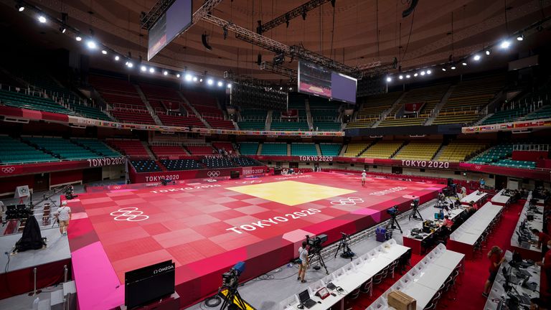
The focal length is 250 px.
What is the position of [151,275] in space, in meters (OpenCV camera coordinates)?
(-2.76, 2.69, 5.54)

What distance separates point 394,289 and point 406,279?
2.98 ft

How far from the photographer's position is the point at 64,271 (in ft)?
26.8

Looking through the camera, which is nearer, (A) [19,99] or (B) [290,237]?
(B) [290,237]

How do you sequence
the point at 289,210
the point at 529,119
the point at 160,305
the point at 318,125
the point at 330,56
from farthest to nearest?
1. the point at 318,125
2. the point at 330,56
3. the point at 529,119
4. the point at 289,210
5. the point at 160,305

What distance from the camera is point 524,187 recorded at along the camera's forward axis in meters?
22.7

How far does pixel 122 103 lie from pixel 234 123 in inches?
654

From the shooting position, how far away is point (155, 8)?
1394 cm

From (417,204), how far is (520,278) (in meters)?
8.07

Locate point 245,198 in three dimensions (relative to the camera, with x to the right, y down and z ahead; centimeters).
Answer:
(-216, 314, 1802)

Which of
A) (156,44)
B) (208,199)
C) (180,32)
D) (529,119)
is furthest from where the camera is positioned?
(529,119)

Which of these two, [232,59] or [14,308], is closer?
[14,308]

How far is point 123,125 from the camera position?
27844 millimetres

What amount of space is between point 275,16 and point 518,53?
86.9 feet

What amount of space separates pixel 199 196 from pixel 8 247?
33.8 ft

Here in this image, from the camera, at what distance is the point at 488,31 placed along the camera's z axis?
22203mm

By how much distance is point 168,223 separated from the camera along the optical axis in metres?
12.1

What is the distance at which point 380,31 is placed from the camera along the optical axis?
83.5ft

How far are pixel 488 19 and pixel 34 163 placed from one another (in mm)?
38007

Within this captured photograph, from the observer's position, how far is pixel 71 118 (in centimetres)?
2183

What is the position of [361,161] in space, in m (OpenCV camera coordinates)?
(12.21, 0.96, 35.12)

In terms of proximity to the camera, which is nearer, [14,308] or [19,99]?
[14,308]

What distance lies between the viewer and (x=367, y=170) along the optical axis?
3700cm
